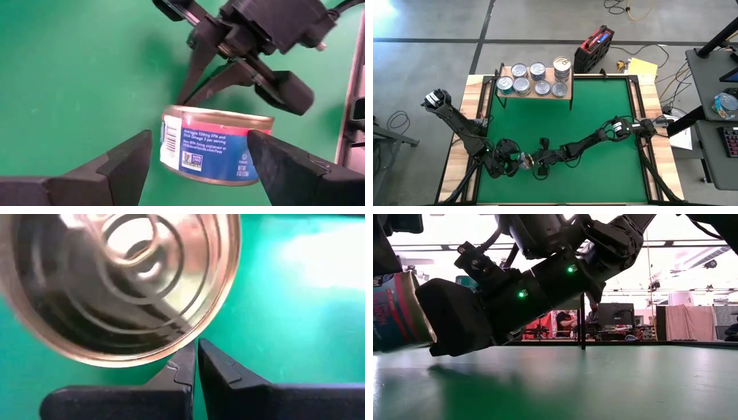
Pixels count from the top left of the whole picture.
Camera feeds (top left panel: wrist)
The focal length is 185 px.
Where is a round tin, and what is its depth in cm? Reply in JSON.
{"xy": [217, 152], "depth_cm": 10.9}
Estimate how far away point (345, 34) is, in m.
0.358
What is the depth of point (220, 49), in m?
0.161
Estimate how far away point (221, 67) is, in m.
0.188
